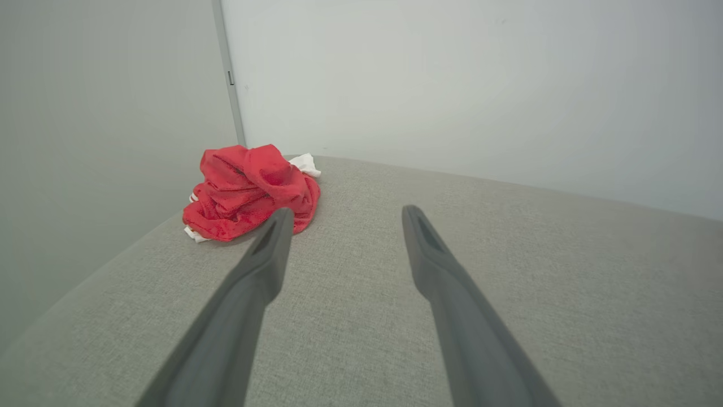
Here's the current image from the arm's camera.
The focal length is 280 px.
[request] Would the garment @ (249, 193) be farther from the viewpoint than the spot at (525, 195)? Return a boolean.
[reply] False
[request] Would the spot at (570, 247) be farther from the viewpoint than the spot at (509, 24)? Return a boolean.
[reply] False
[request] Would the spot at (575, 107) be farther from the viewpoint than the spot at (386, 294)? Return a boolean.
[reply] True
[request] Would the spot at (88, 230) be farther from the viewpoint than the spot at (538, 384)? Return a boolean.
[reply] True
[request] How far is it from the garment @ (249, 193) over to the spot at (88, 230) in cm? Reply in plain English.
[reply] 43.0 cm
